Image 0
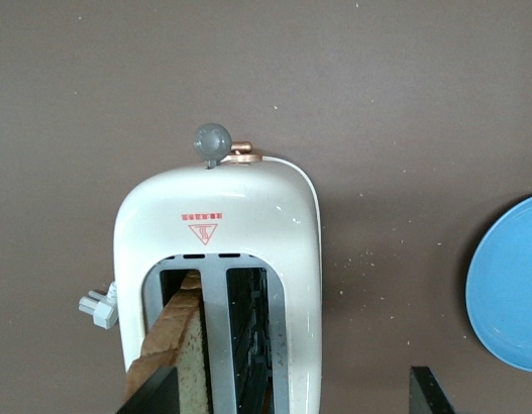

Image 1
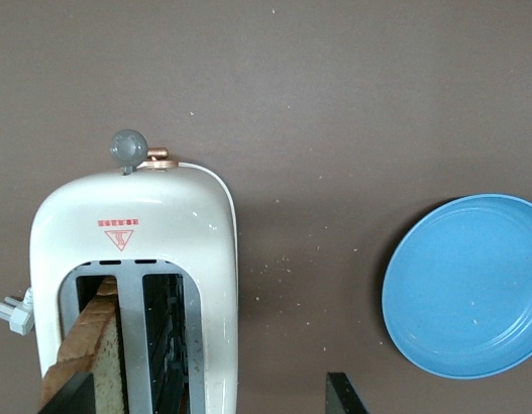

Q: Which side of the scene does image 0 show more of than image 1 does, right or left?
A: left
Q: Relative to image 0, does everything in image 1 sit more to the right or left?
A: left
